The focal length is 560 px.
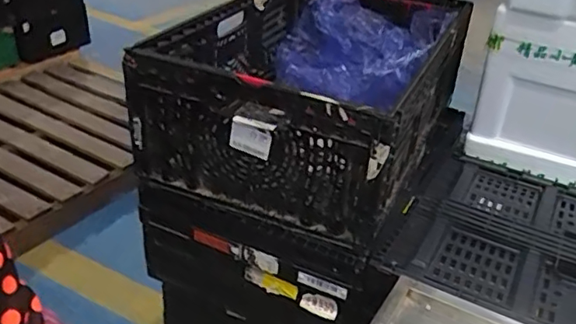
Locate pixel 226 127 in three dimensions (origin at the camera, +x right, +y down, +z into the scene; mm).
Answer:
(-86, -48, 804)

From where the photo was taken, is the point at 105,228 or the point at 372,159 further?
the point at 105,228

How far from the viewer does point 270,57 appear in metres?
1.289

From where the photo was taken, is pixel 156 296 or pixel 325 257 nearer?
pixel 325 257

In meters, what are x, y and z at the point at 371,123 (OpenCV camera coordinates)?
(0.102, -0.046, 0.684)

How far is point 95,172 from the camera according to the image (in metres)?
2.307

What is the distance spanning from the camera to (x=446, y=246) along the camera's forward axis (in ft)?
2.718

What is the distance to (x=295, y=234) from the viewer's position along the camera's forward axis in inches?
32.38

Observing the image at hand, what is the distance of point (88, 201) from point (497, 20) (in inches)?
69.39

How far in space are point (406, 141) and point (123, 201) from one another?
160.6 centimetres

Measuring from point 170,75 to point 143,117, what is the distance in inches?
3.78

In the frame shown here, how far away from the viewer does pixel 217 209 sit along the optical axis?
86.8 centimetres

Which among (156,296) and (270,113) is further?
(156,296)

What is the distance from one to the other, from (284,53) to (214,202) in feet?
1.709

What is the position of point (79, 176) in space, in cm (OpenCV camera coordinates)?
(-81.8, 6.0, 228.4)

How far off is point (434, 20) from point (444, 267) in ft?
1.770

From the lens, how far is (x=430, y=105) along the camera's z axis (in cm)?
96.2

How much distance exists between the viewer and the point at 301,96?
72.4 centimetres

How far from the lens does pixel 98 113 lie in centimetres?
281.9

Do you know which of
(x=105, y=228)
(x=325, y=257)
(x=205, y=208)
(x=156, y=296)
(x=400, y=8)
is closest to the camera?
(x=325, y=257)

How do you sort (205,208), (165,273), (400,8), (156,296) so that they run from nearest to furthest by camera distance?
(205,208)
(165,273)
(400,8)
(156,296)

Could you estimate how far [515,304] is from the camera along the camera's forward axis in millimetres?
736

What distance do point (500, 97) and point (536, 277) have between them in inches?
16.03
